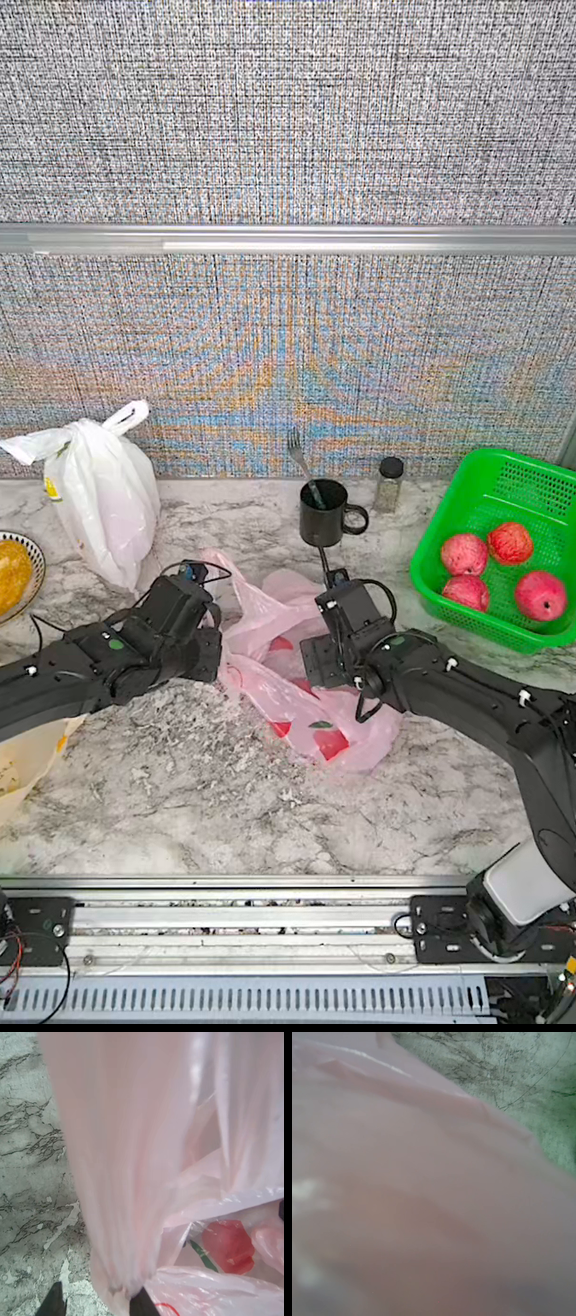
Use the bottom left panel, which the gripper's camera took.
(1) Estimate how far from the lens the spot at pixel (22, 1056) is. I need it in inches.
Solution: about 7.7 in
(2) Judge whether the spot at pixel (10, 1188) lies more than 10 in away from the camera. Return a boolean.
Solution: false
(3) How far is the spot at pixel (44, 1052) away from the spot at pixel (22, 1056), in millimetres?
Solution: about 23 mm
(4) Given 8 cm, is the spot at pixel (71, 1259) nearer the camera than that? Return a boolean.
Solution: false
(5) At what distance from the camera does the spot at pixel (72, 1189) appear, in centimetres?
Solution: about 18.8 cm
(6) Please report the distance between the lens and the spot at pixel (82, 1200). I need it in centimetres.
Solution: about 18.7 cm
